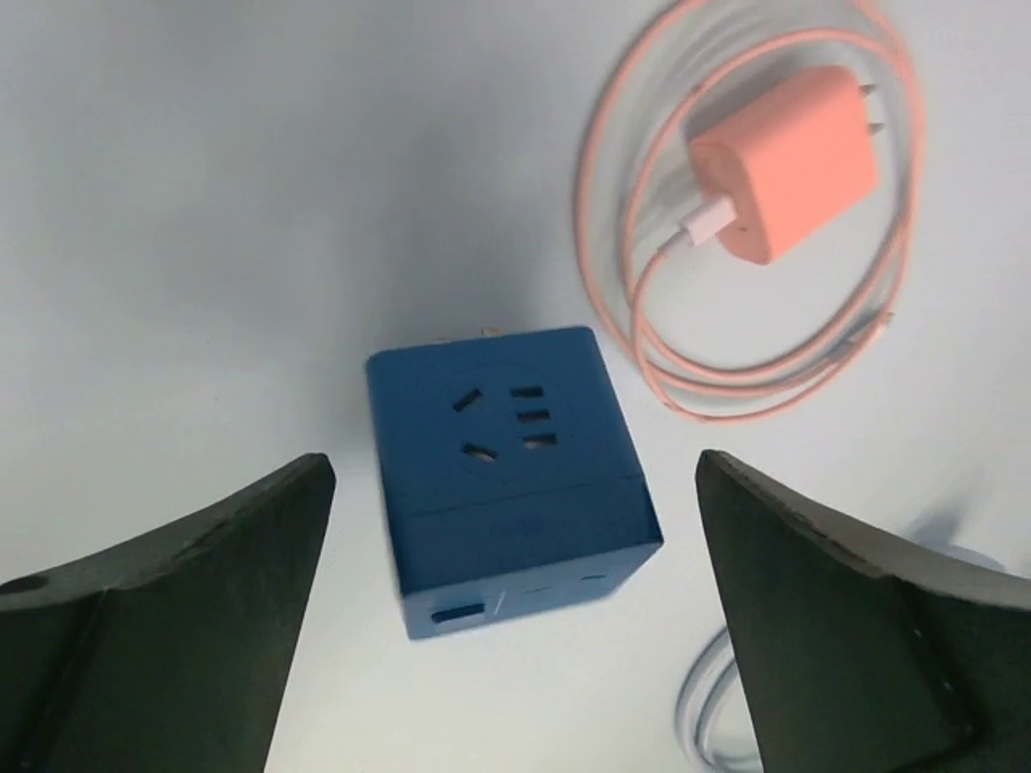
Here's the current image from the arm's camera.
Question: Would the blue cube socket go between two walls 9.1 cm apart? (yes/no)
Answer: Yes.

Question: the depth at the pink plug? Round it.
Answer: 18 cm.

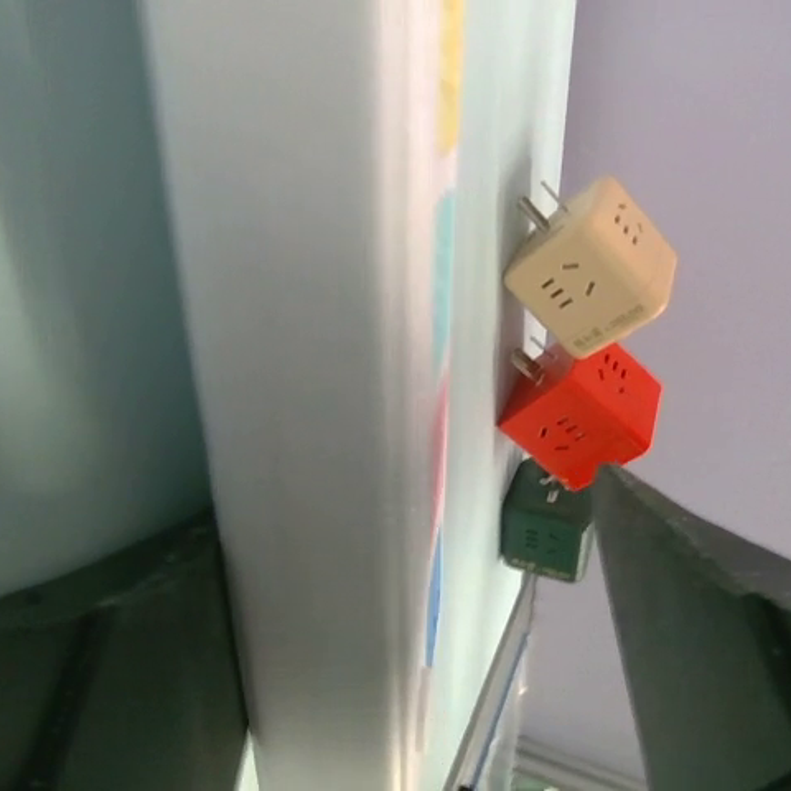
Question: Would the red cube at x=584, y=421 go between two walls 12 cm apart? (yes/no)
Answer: Yes.

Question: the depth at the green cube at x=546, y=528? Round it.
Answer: 41 cm.

